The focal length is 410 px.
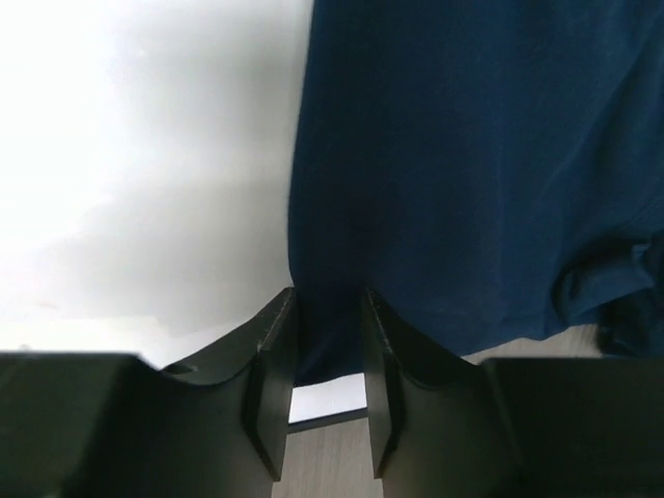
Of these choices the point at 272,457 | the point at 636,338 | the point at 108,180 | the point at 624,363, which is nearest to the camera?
the point at 624,363

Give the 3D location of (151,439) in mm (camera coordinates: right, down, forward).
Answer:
(-17, 18, 39)

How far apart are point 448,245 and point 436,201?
0.066 ft

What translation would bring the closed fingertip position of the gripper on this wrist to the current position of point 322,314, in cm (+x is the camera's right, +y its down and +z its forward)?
(-0.2, 0.7, 0.6)

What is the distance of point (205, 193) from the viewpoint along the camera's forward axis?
0.132 m

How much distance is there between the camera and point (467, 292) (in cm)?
17.6

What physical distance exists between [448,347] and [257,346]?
12.5 centimetres

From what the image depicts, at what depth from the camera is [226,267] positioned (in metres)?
0.143

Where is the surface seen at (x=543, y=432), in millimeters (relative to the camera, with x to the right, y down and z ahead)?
(16, 14, 31)

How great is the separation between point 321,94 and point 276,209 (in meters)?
0.041

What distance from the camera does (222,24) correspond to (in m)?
0.117

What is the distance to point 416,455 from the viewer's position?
0.061m

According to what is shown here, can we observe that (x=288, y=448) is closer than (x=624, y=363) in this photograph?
No

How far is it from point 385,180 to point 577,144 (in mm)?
87

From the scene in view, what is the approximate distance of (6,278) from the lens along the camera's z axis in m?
0.119

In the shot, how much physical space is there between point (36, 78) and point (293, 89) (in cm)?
7.0

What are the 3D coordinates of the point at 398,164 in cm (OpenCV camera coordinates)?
(2.3, -3.0, 14.6)

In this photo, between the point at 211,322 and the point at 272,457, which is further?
the point at 211,322

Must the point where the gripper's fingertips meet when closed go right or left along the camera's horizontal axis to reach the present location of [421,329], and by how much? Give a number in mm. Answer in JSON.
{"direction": "right", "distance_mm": 42}

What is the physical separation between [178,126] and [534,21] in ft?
0.409

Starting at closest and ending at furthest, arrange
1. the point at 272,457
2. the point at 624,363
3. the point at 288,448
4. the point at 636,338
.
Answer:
the point at 624,363, the point at 272,457, the point at 288,448, the point at 636,338

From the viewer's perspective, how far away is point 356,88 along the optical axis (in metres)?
0.130

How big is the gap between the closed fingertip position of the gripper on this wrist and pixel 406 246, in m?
0.038

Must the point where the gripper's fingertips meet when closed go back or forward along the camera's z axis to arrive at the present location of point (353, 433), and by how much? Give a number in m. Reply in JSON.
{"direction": "forward", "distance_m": 0.046}

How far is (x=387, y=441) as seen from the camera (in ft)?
0.221

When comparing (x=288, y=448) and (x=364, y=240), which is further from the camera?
(x=288, y=448)

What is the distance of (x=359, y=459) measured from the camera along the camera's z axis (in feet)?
0.667
